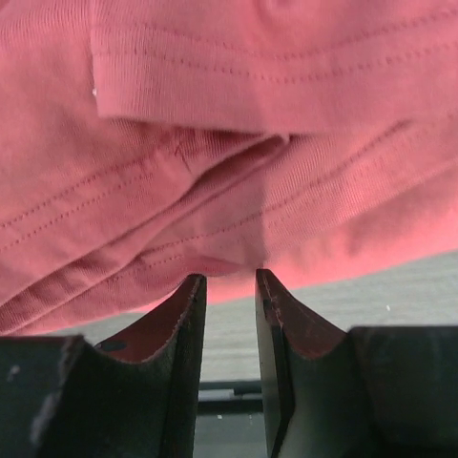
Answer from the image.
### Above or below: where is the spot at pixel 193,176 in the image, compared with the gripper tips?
above

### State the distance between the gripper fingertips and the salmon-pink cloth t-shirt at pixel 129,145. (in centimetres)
6.5 centimetres

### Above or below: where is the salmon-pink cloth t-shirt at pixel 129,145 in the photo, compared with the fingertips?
above

